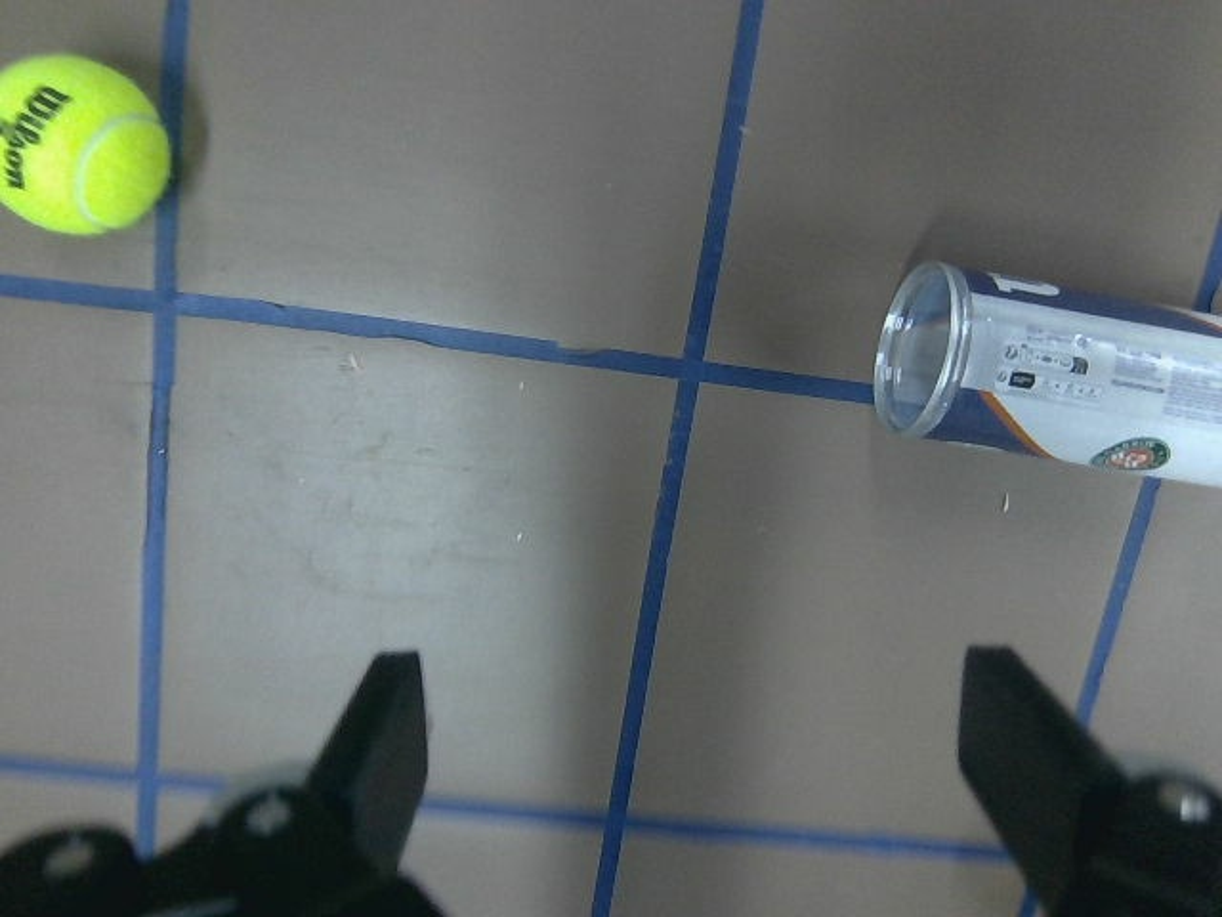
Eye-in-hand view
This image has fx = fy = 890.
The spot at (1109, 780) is 33.5 cm above the work surface.
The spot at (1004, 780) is 31.6 cm above the work surface.
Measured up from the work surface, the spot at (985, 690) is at 30.8 cm.
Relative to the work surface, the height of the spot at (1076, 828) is 33.5 cm.
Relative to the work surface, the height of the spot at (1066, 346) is 6.9 cm.
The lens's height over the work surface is 42.7 cm.
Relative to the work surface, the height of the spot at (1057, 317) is 6.6 cm.
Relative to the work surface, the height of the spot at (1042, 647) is 0.0 cm.
